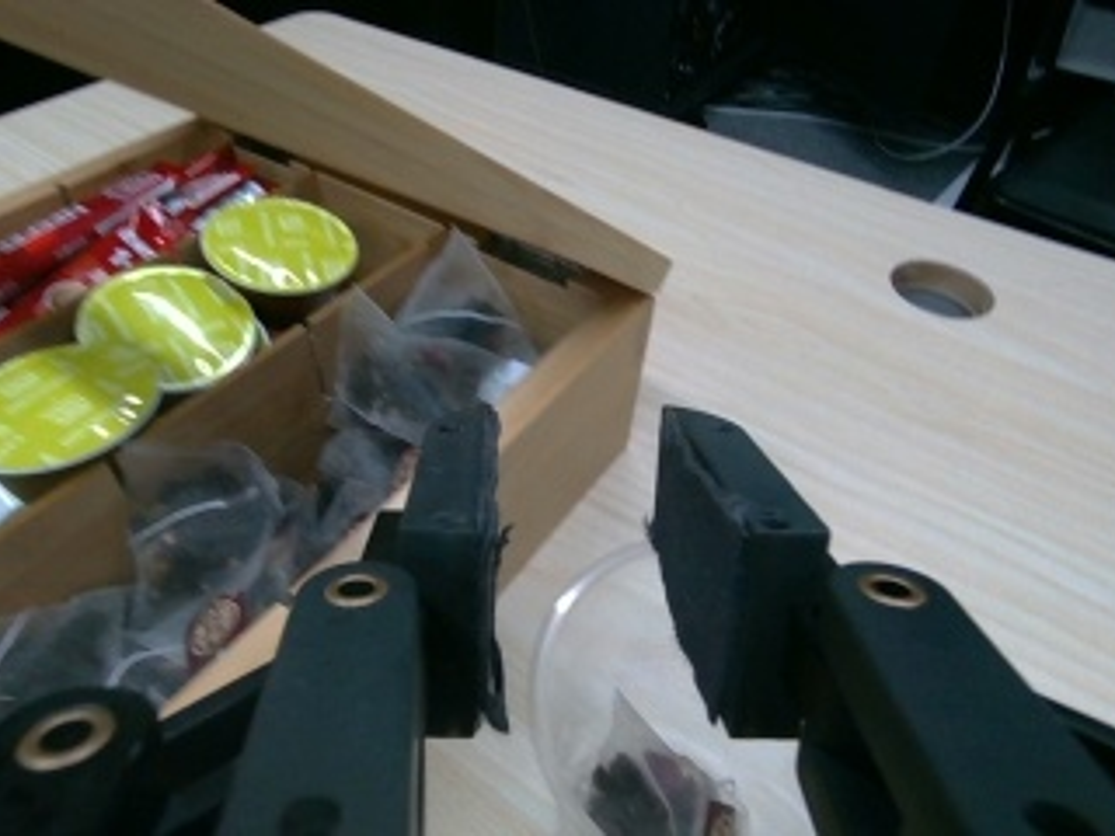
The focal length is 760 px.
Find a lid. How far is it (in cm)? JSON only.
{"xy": [175, 47], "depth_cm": 9.9}
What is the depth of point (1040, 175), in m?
0.89
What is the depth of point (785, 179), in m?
0.46
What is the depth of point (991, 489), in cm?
29.2
